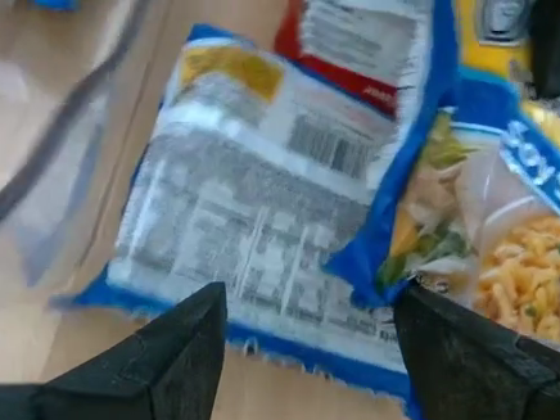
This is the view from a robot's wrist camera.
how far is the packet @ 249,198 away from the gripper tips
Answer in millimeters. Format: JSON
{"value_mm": 44}
